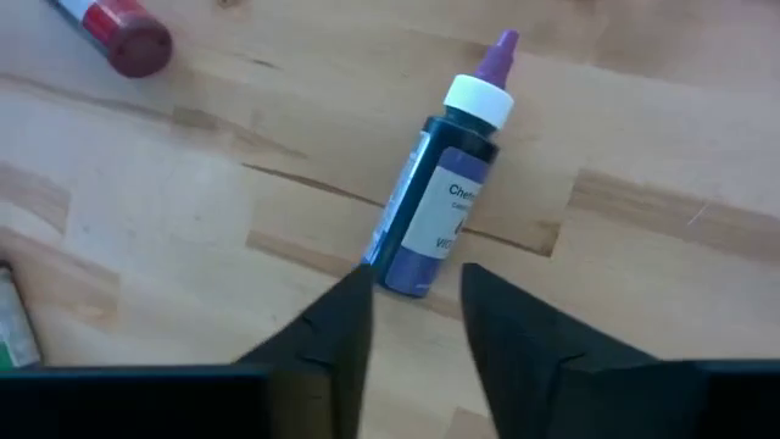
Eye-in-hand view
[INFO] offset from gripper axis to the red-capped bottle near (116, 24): 14.8 cm left and 7.6 cm up
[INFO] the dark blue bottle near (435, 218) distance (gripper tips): 6.1 cm
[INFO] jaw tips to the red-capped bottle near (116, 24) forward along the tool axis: 12.5 cm
